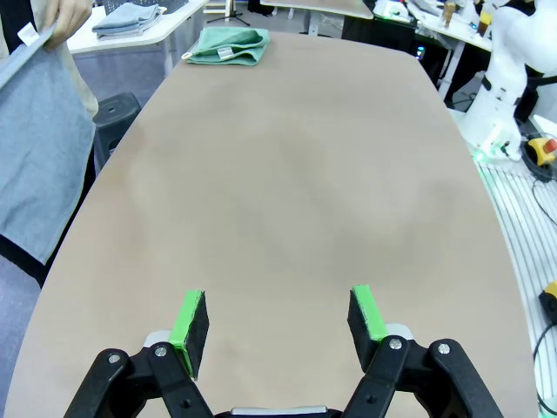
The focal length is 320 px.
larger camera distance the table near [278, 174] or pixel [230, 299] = the table near [278, 174]
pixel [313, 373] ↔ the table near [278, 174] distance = 25.7 cm
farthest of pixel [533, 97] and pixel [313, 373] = pixel [533, 97]
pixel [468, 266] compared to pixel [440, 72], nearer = pixel [468, 266]
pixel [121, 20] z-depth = 73.1 cm
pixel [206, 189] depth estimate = 40.0 cm
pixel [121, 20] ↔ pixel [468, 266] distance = 103.1 cm
